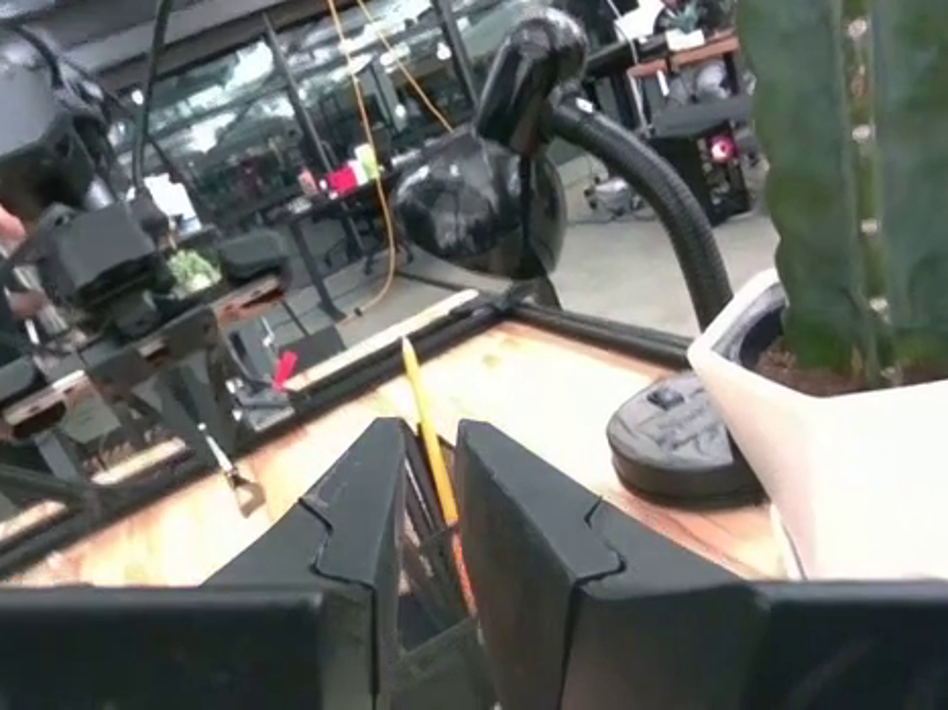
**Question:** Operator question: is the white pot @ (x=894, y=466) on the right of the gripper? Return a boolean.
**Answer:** true

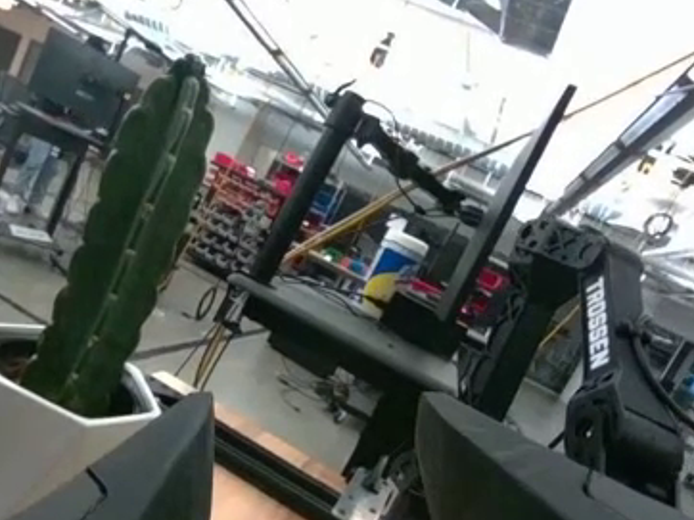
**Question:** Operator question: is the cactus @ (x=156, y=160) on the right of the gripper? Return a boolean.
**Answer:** false

